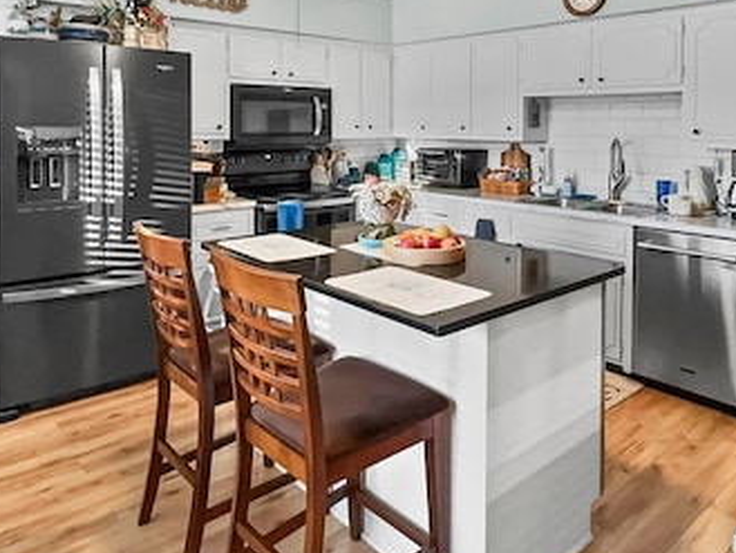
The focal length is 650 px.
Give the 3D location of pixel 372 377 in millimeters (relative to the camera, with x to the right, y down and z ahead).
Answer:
(23, 287, 2009)

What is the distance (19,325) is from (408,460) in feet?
7.24

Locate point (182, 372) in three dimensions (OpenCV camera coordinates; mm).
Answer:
(-613, 305, 2337)

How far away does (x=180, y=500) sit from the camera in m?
2.70

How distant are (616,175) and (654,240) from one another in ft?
2.74

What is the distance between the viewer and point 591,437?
7.38 ft

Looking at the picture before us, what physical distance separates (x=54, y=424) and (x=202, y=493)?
1.56m

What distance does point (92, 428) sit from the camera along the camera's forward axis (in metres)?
3.32

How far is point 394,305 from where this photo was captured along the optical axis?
1765 mm

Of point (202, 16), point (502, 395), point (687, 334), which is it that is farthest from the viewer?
point (202, 16)

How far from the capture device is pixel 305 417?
1625mm

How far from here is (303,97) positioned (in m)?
4.73

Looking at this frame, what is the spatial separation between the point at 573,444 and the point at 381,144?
151 inches

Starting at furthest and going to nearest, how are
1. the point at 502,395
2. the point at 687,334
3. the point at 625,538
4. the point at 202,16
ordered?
the point at 202,16
the point at 687,334
the point at 625,538
the point at 502,395

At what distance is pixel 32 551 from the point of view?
2444mm

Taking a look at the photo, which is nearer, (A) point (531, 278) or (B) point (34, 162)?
(A) point (531, 278)

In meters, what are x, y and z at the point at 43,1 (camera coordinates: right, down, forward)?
(-1.82, -1.57, 3.69)

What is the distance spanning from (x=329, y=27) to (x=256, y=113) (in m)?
0.97

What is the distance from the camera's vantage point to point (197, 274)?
4054 mm

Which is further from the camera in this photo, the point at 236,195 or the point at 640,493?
the point at 236,195

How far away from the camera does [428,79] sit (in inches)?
196

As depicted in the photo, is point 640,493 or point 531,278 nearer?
point 531,278

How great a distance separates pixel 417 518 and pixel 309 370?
0.89 m
